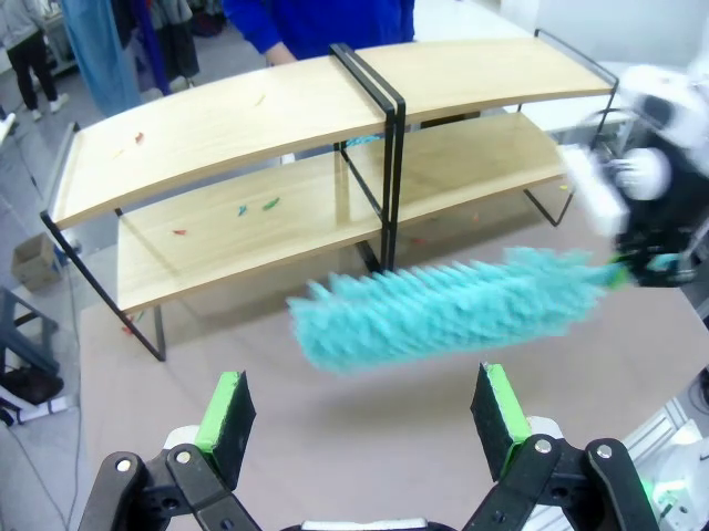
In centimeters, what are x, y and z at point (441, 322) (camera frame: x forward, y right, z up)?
(34.1, 7.5, -4.4)

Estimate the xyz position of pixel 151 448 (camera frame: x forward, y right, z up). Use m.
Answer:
(0.540, -0.323, -0.282)

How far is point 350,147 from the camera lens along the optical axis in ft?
2.26

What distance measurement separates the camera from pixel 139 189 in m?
0.38

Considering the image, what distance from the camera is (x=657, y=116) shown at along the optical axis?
0.688 ft

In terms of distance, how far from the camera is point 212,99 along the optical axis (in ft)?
1.54

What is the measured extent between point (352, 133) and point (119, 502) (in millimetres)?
412

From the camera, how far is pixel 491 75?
1.646 feet

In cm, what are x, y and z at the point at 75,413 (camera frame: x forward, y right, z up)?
(138.8, -122.2, -62.3)

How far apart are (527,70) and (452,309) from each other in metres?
0.42

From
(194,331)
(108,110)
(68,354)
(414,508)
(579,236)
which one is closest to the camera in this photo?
(414,508)

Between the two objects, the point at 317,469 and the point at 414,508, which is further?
the point at 317,469

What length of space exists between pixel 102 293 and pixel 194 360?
22.1 centimetres

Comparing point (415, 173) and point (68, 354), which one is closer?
point (415, 173)

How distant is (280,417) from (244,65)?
296.4 cm

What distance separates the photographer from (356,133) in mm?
425

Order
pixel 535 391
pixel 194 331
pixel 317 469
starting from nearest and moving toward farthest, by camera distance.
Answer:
pixel 317 469
pixel 535 391
pixel 194 331

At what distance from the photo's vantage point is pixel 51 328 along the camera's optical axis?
1.59 meters

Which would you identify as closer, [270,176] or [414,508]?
[414,508]

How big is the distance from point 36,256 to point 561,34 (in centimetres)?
305.5

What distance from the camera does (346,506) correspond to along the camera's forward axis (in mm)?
501

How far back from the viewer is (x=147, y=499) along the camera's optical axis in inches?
3.18

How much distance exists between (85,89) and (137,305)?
13.368 ft
